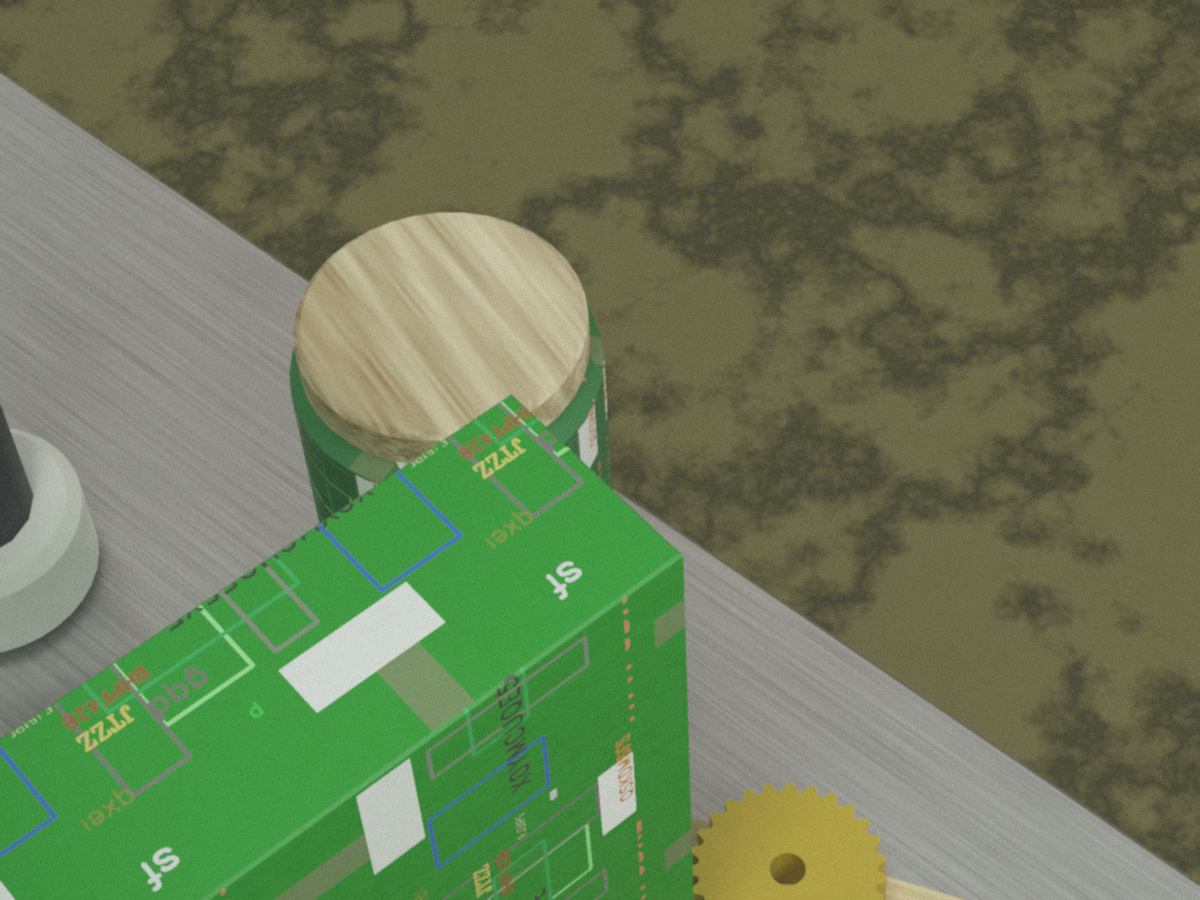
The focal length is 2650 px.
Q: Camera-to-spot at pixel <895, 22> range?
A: Approximately 78.9 inches
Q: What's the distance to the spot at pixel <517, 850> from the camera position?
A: Approximately 24.1 inches
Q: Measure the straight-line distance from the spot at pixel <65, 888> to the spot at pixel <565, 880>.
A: Approximately 5.8 inches
